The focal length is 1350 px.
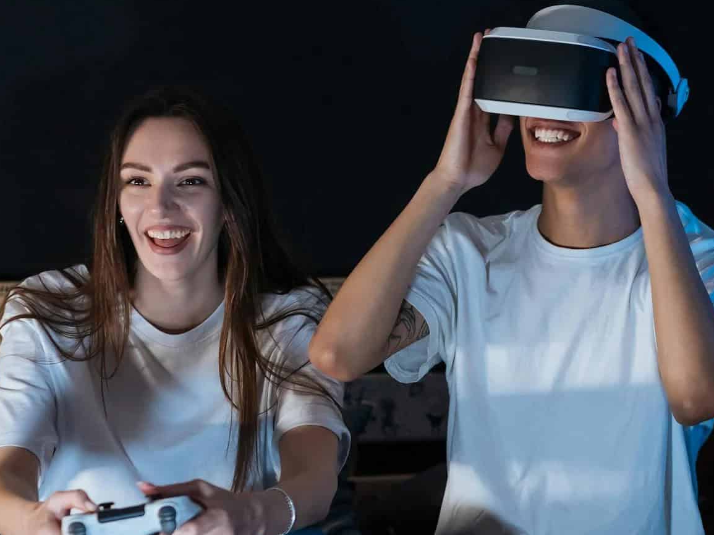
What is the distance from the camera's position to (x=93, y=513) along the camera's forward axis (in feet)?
4.79

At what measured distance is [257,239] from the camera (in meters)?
2.14

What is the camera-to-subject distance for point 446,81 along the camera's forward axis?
3246 millimetres

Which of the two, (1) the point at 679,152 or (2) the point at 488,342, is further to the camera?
(1) the point at 679,152

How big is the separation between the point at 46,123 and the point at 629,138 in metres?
1.67

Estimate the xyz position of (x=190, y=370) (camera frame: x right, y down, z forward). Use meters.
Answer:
(-0.26, 0.16, 2.10)

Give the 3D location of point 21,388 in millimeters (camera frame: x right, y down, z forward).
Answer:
(-495, 180, 2037)

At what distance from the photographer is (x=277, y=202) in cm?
320

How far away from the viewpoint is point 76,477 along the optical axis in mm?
2072

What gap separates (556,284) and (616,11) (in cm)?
43

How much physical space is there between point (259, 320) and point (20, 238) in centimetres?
118

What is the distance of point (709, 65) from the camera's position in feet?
10.9

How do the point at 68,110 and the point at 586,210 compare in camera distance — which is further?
the point at 68,110

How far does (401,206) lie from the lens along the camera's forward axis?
3.23 metres

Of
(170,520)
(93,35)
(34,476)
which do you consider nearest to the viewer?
(170,520)

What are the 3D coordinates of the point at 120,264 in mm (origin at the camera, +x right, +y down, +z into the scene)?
(-369, -5, 2156)

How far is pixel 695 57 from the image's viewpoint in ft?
10.9

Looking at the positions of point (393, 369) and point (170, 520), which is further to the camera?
point (393, 369)

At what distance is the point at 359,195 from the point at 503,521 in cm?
138

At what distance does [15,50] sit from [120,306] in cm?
116

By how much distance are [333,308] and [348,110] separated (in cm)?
129

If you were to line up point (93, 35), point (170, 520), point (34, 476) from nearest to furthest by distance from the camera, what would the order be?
point (170, 520), point (34, 476), point (93, 35)

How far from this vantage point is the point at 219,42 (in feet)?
10.4
